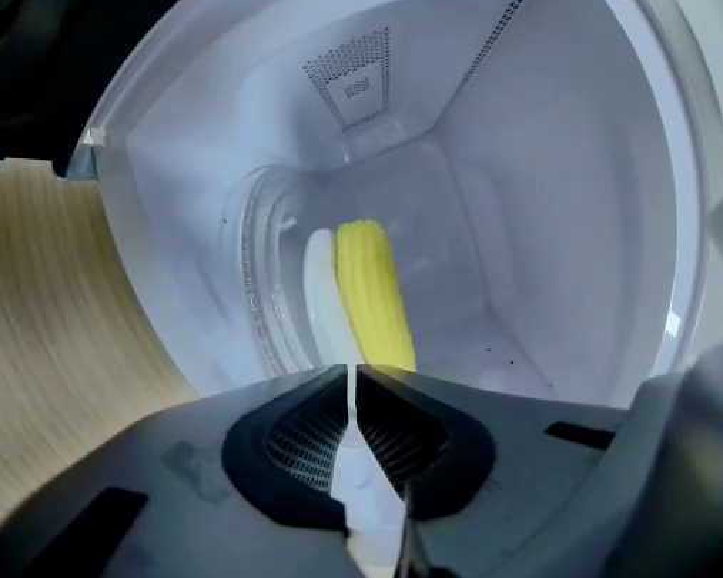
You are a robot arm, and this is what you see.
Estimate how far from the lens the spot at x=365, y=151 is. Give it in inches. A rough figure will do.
The spot at x=365, y=151 sits about 9 inches away.
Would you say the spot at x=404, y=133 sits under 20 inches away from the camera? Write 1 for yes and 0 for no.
1
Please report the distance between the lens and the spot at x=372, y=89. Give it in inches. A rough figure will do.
Around 5 inches.
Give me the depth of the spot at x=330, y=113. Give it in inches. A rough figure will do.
Roughly 6 inches from the viewpoint.
